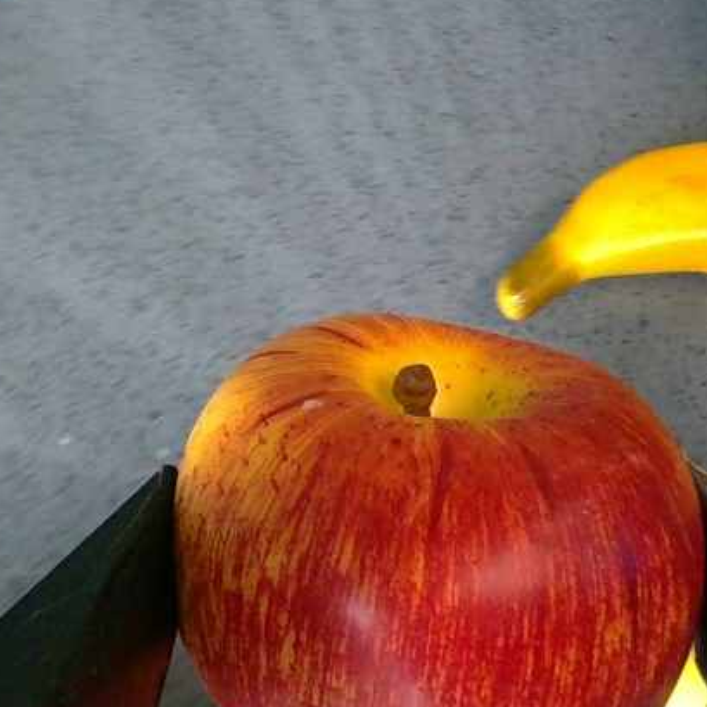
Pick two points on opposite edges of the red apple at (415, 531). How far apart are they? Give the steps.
Actual span: about 6.2 cm
Opposite edges: (177, 531), (700, 531)
Apparent span = 700 - 177 = 523 px
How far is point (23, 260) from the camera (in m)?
0.318
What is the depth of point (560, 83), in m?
0.278
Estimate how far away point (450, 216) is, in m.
0.268
